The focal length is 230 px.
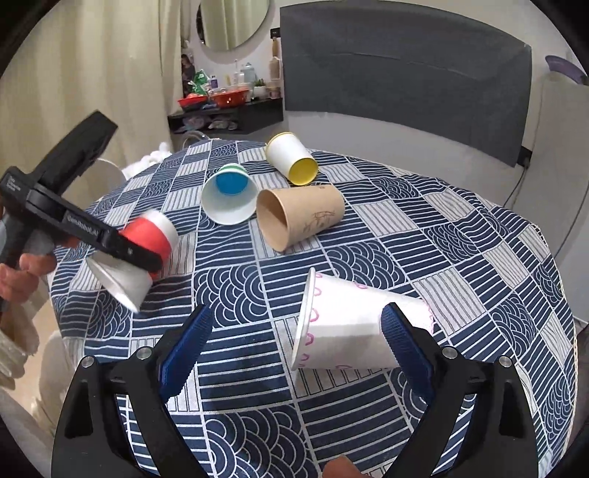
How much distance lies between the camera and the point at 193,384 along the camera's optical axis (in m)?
0.145

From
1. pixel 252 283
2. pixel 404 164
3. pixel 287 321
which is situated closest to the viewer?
pixel 287 321

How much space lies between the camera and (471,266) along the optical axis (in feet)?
0.736

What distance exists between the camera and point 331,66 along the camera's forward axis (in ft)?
2.521

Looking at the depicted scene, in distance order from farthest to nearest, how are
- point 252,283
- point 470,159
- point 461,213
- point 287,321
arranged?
1. point 470,159
2. point 461,213
3. point 252,283
4. point 287,321

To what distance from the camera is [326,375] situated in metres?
0.153

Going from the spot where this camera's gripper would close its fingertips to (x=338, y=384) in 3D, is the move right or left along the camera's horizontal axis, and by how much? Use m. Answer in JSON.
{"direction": "right", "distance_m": 0.033}

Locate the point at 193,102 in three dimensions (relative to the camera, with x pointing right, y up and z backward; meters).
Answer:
(-0.553, 0.798, -0.986)

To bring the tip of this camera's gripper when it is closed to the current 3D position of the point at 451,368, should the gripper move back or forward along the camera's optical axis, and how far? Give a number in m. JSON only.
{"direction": "back", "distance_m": 0.073}

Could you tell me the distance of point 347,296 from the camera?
129mm

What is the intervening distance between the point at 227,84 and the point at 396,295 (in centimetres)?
137.4

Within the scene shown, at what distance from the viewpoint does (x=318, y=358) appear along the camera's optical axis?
0.120m

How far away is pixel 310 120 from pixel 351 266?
100.7 cm

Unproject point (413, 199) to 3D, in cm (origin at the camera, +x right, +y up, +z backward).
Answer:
(20.2, 7.7, -33.8)

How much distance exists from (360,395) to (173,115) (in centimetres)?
146.4

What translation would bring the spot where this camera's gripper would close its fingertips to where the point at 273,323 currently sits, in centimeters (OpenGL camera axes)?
(-1.8, -3.2, -6.0)

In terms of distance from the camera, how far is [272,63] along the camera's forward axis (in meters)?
0.873

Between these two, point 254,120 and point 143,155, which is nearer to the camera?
point 254,120

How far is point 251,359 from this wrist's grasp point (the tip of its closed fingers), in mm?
74

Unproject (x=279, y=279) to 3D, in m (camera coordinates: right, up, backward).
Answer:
(-0.014, -0.034, -0.226)

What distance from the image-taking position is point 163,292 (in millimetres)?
213

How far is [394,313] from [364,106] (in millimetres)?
1006

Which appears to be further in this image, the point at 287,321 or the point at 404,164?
the point at 404,164

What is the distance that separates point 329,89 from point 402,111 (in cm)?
34.6

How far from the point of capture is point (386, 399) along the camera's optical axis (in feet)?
0.432

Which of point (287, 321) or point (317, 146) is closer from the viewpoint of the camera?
point (287, 321)

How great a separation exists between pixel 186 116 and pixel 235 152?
858mm
